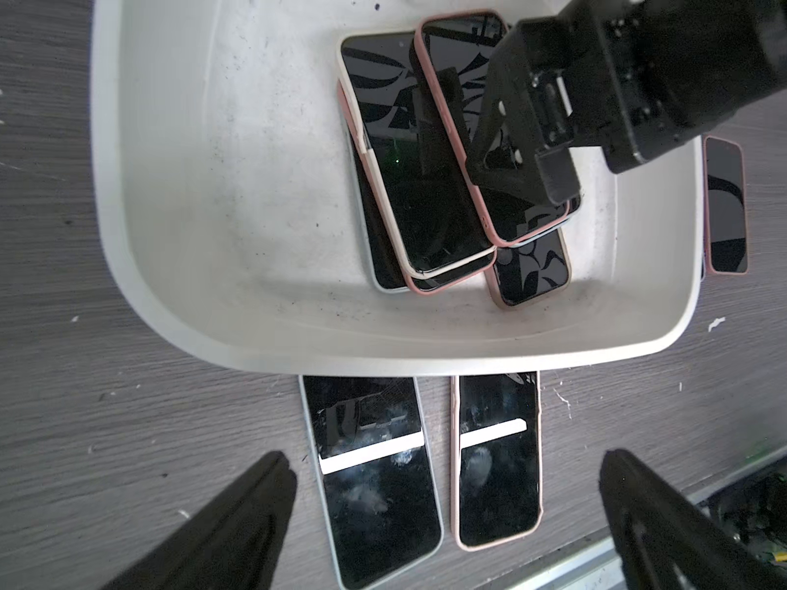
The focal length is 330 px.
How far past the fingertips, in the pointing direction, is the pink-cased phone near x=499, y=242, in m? 0.15 m or so.
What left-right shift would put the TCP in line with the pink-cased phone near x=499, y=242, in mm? Close to 42 mm to the right.
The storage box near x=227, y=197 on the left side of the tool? yes
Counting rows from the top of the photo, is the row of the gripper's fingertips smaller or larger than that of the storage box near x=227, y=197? The row number is larger for the gripper's fingertips.
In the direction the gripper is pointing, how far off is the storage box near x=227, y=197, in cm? Approximately 14 cm.
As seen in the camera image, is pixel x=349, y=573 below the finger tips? Yes.
